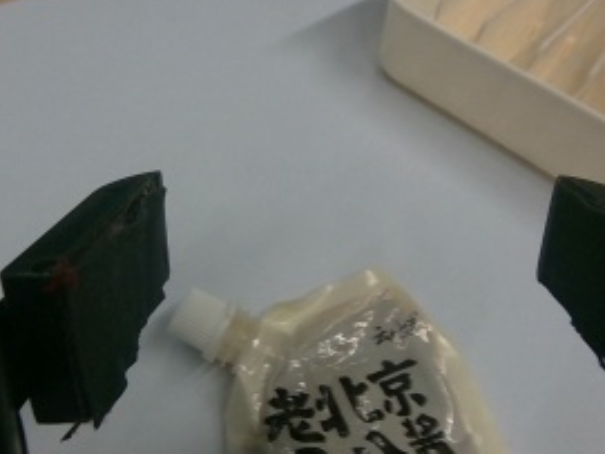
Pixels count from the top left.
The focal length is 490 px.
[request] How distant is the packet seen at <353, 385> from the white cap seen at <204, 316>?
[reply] approx. 2.2 inches
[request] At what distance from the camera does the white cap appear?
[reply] approx. 6.3 inches
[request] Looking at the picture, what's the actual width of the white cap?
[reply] approx. 0.7 inches
